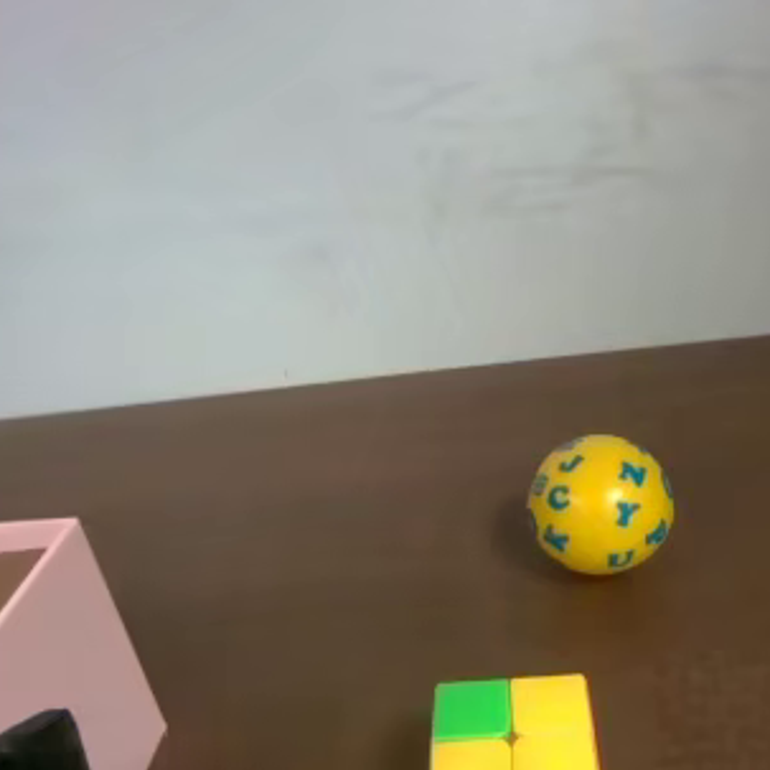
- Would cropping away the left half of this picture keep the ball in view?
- Yes
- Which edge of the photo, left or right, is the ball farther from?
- Left
